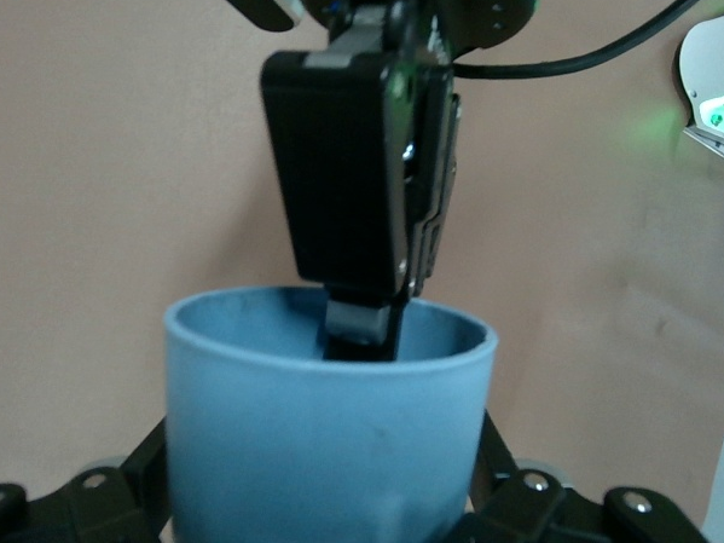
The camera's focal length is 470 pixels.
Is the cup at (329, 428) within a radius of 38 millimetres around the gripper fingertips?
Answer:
No.
